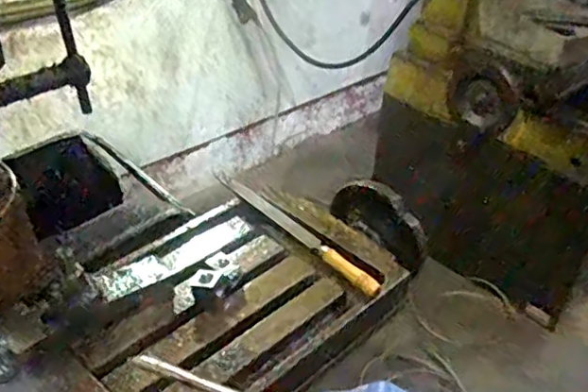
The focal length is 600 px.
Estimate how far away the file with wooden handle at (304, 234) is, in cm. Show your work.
Edge pixels: (217, 176), (378, 293)
True size: about 23.7 cm
Size in the image = sqrt((378 - 217)^2 + (293 - 176)^2) = 199 px
Distance from the camera = focal length * true size / size in the image = 600 * 23.7 / 199 = 71.5 cm
